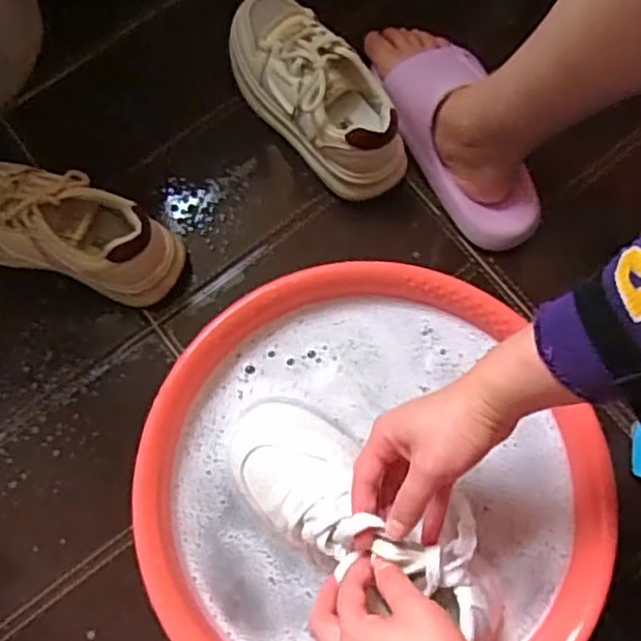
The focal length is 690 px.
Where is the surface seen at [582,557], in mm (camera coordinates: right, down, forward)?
(197, 178, 532)

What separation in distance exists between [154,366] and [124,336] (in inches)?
1.70

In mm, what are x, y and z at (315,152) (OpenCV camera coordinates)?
(-5, -172, 703)

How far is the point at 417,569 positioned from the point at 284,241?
36.1cm

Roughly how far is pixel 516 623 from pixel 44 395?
1.525 ft

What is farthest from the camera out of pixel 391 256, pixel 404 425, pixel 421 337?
pixel 391 256

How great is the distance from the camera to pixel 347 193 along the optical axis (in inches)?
27.90

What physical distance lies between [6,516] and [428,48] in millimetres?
641

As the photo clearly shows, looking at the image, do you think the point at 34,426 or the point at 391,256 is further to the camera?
the point at 391,256

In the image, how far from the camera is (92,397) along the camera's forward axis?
0.667m

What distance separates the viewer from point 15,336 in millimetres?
670

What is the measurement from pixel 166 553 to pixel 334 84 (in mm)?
466

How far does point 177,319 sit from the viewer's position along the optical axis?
692mm

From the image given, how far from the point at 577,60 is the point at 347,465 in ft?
1.118

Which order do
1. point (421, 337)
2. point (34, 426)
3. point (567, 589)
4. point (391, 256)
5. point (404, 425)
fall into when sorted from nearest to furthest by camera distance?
1. point (404, 425)
2. point (567, 589)
3. point (421, 337)
4. point (34, 426)
5. point (391, 256)

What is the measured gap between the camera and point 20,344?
0.670 m

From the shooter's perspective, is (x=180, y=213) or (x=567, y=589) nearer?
(x=567, y=589)

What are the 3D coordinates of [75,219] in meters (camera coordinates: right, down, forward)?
(-0.234, -0.097, 0.647)

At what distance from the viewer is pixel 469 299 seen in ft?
1.892

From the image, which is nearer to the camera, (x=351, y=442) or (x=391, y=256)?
(x=351, y=442)

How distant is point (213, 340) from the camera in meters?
0.563

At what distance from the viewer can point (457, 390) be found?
454mm

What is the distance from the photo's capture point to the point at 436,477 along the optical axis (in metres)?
0.457
